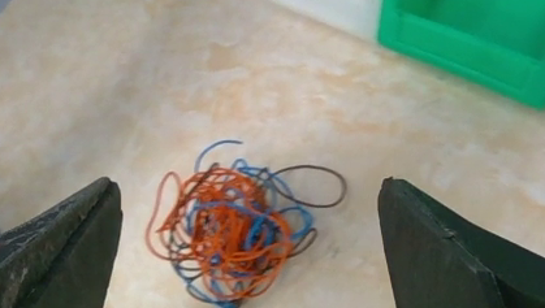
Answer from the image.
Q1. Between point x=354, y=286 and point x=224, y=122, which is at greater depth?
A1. point x=224, y=122

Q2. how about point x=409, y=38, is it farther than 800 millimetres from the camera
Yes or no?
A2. no

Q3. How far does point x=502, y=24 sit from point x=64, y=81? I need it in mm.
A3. 407

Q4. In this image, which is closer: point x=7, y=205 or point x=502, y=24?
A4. point x=502, y=24

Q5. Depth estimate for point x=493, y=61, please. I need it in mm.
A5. 341

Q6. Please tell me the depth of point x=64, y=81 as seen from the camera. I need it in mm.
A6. 557

